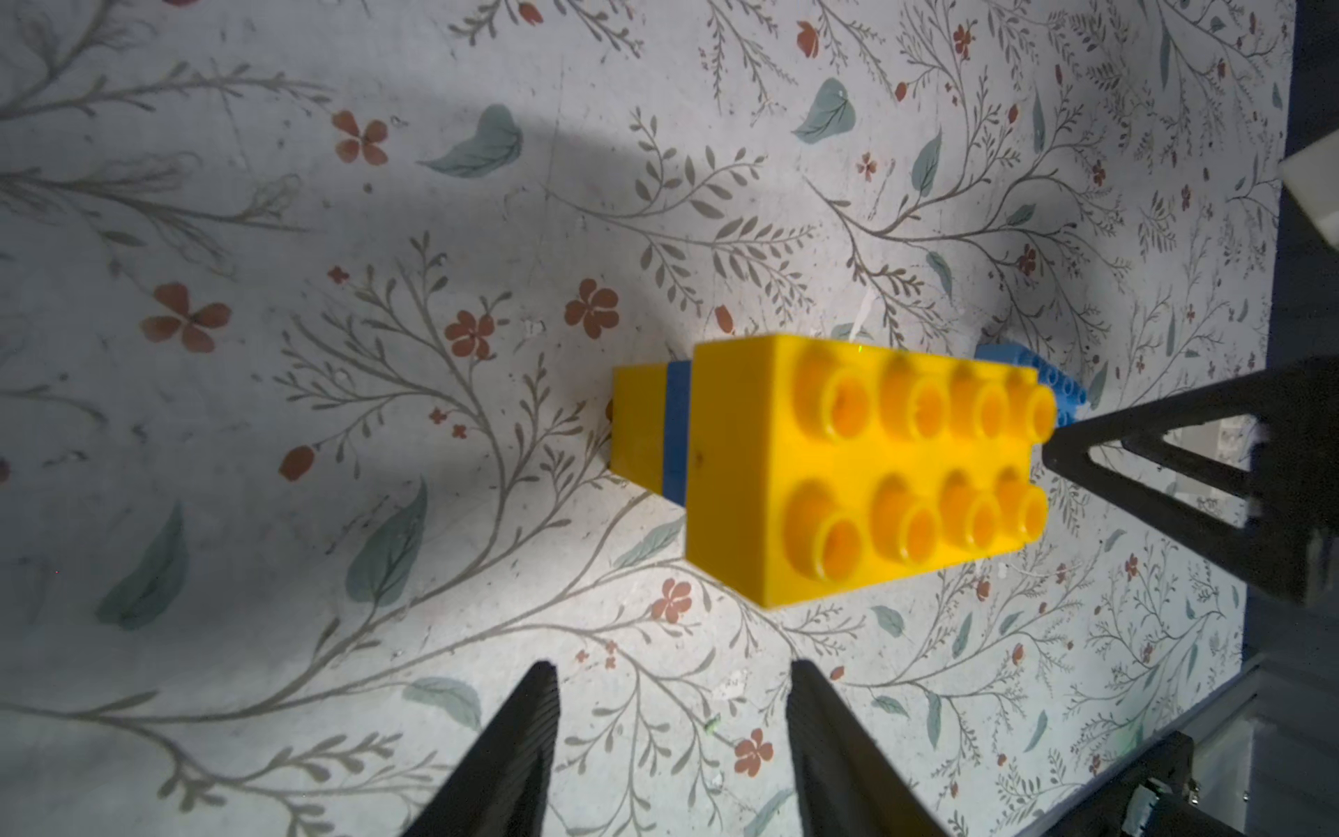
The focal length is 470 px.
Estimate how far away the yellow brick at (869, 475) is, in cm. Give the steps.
Real size ~ 3.0 cm
Endpoints: (865, 586), (875, 347)
Size in pixels = sqrt((875 - 865)**2 + (586 - 347)**2) = 239 px
Distance from the camera = focal length * real size / size in pixels = 470 * 3.0 / 239 = 5.9 cm
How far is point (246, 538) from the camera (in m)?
0.110
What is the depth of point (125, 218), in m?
0.098
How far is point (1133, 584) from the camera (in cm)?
33.4
